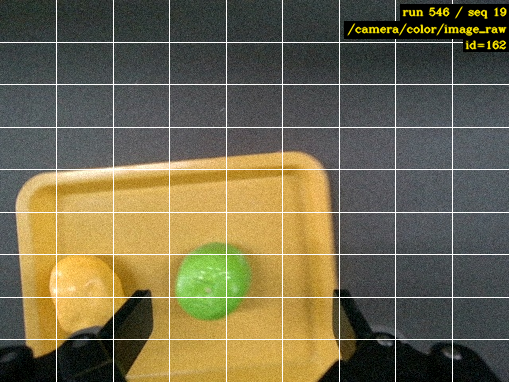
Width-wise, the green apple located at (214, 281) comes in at 3 inches.
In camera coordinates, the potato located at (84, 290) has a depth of 12 inches.
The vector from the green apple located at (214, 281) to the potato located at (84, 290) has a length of 5 inches.
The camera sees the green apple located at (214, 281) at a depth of 11 inches.
